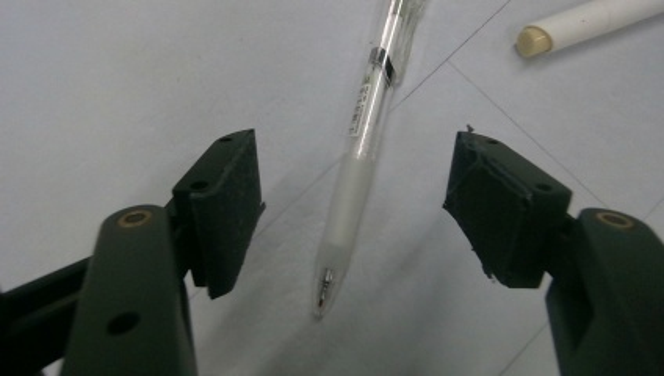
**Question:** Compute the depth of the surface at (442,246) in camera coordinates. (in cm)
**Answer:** 12.3 cm.

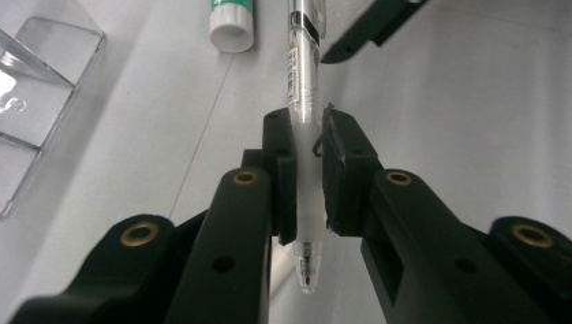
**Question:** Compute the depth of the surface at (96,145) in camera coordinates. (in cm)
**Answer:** 16.7 cm.

